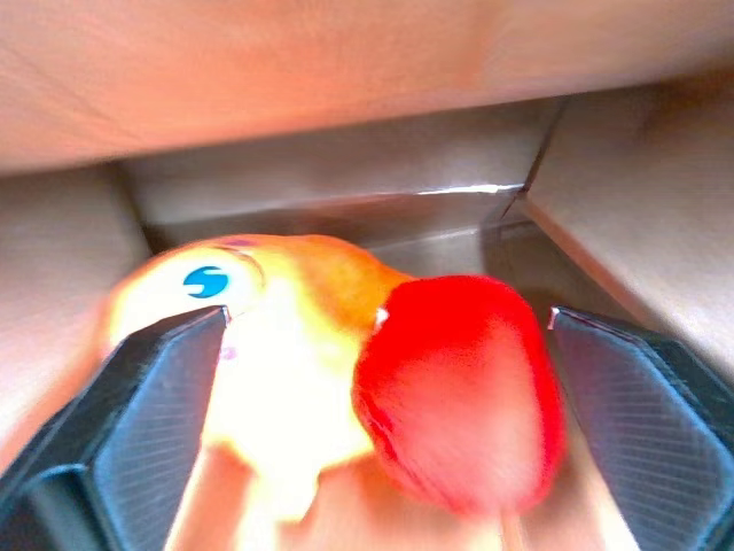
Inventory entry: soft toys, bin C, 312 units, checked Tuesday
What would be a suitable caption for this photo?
A gripper reaches toward brightly coloured soft toys in a walled compartment.

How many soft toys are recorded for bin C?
The entry records 312 units.

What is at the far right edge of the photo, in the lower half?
It is one of the gripper's fingers, with a ridged grey pad.

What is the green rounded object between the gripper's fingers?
The rounded object between the fingers isn't green; it is bright red and looks soft.

Need depth of the red plush toy seen at (459, 390) from the camera.
11.2 centimetres

